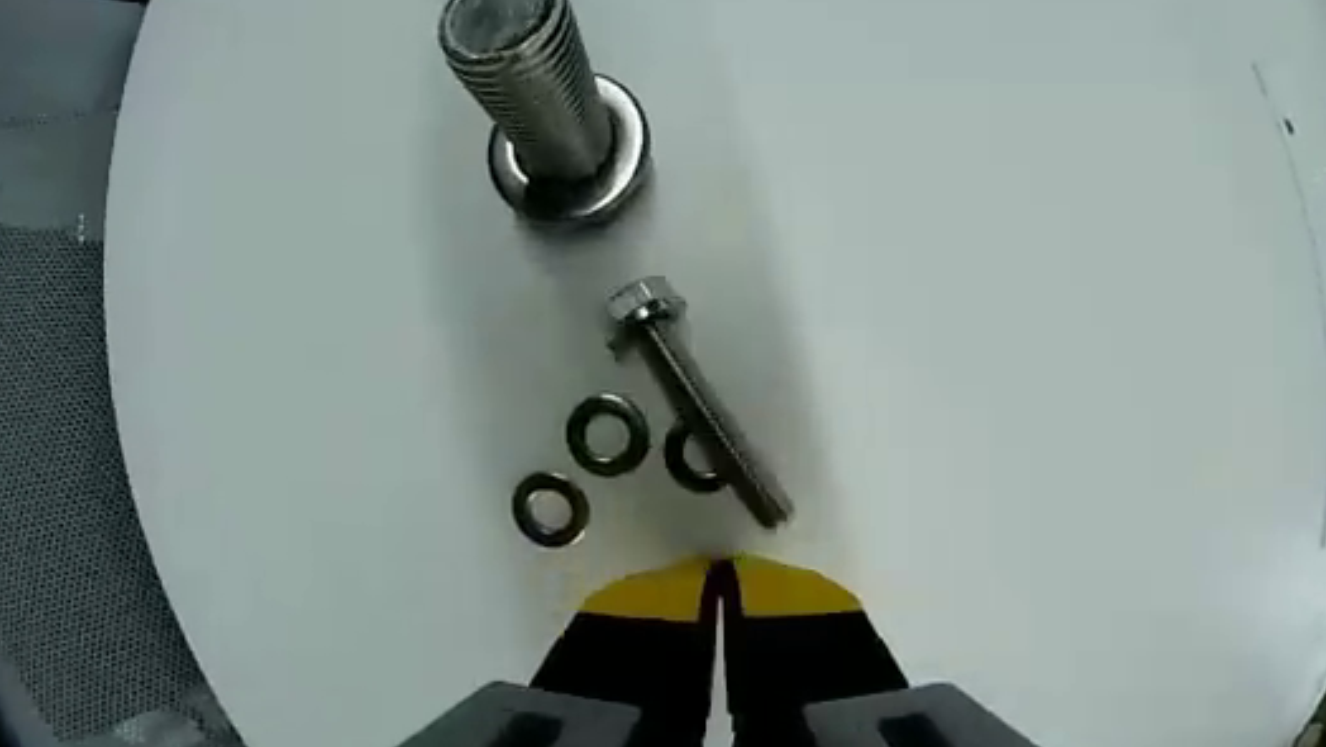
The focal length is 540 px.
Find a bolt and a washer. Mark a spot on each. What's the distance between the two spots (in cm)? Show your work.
Bolt: pixel (646, 312), depth ~ 11.8 cm
Washer: pixel (595, 408), depth ~ 12.2 cm
Gap in the image plane ~ 2.6 cm
Depth gap = 12.2 - 11.8 = 0.4 cm
Distance = sqrt(gap in the image plane**2 + depth gap**2) = sqrt(2.6**2 + 0.4**2) = 2.6 cm
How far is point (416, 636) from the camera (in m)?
0.115
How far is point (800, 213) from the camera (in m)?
0.127
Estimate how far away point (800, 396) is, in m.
0.125
